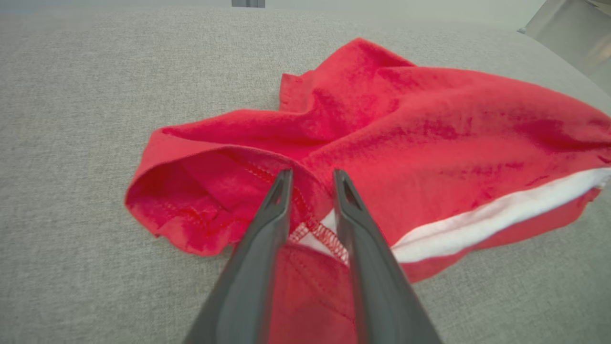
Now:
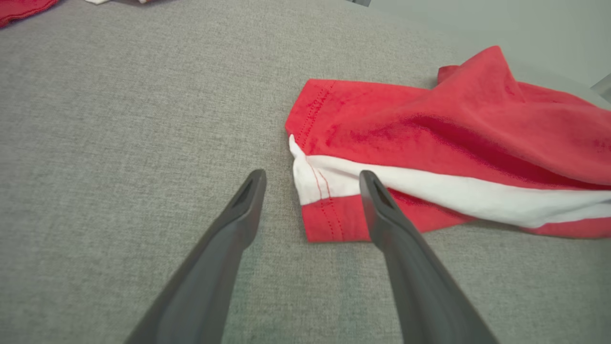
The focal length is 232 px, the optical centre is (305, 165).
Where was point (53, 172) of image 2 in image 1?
out of view
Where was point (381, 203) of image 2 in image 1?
on the gripper
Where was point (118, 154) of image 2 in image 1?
out of view
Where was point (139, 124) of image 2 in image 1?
out of view
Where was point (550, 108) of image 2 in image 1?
[379, 127]
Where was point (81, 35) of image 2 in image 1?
out of view
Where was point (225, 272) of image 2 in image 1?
on the gripper
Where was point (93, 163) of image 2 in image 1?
out of view
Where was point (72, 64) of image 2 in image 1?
out of view
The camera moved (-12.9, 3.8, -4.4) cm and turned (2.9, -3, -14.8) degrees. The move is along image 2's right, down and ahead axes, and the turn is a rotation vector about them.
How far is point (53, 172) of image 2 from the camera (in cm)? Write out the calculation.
Same point in image 1: out of view, so can't triangulate
Depth by eye ≈ 11.0 cm
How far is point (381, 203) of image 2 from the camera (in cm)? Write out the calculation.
Same point in image 1: it moves with the camera, so can't triangulate
Depth by eye ≈ 8.4 cm
